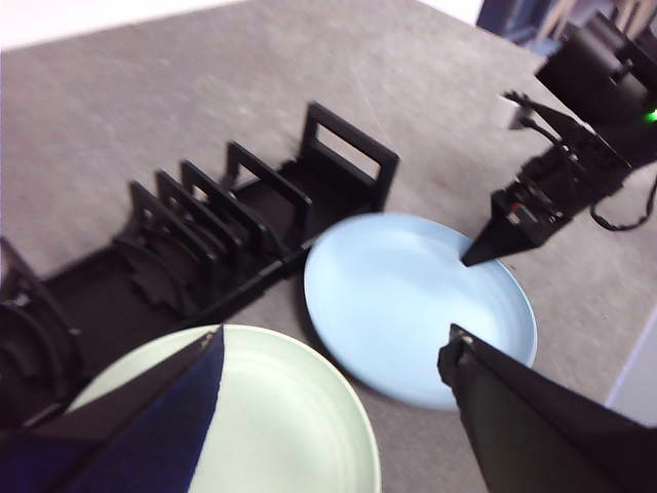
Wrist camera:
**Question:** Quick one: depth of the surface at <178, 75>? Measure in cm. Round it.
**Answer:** 65 cm

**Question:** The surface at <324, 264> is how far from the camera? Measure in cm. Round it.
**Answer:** 43 cm

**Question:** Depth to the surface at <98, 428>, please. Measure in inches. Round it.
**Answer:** 3 in

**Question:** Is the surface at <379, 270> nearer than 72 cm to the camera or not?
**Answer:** yes

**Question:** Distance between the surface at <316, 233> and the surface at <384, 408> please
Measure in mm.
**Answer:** 177 mm

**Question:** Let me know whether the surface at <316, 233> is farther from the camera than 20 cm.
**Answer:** yes

